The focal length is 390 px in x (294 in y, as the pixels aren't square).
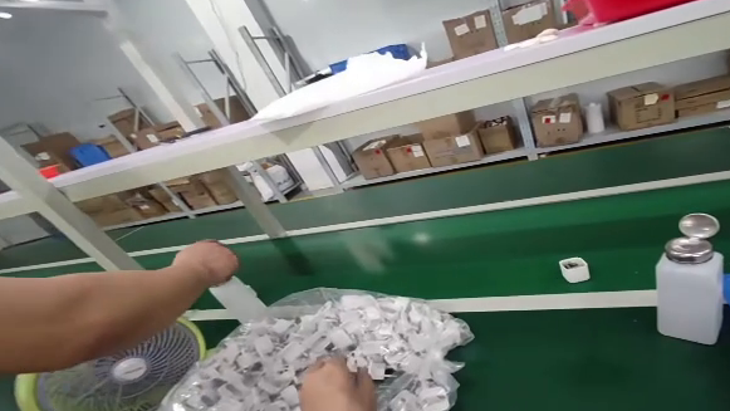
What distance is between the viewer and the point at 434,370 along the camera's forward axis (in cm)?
47.6

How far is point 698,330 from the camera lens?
1.290 ft

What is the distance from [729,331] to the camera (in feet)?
1.311

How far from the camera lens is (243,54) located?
3628 mm

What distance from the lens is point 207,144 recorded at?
2.123ft

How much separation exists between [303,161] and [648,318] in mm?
4287

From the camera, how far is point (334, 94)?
1.749ft

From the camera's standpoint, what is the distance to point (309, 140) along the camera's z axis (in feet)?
1.835

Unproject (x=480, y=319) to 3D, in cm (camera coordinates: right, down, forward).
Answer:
(17.3, 22.5, 55.5)

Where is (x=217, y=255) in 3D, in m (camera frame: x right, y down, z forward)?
(-0.222, 0.104, 0.629)

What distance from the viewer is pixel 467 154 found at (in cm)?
339.1

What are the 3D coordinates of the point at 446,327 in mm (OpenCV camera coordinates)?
(118, 234, 542)

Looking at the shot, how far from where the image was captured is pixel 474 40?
275.3 cm
